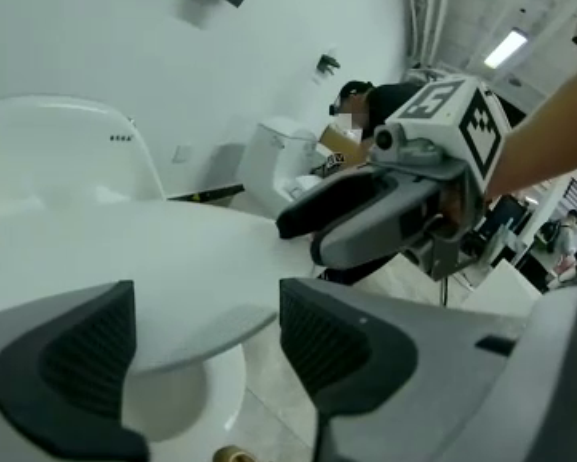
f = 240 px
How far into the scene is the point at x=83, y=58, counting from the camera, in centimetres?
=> 35.7 centimetres.
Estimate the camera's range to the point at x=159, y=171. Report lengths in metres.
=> 0.891 metres.
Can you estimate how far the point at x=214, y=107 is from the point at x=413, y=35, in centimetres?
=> 395.9 centimetres.
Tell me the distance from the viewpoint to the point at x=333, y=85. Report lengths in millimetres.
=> 1789 millimetres.
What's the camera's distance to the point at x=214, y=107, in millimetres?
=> 903 millimetres.
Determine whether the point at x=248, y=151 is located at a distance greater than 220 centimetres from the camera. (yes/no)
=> No.
